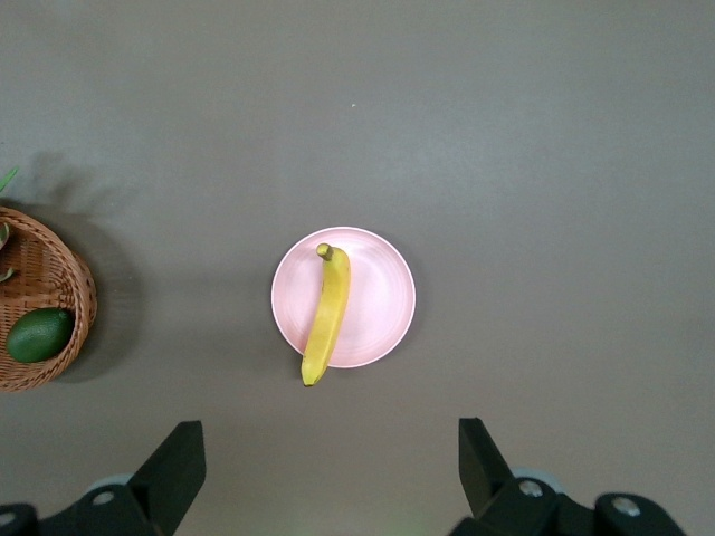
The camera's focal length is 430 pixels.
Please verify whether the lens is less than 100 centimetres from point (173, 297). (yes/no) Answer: yes
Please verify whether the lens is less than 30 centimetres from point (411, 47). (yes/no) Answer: no
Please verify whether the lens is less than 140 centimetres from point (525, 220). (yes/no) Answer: yes
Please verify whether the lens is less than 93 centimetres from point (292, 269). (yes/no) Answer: yes
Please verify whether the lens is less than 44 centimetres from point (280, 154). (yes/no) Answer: no
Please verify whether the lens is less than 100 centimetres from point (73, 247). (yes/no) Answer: yes
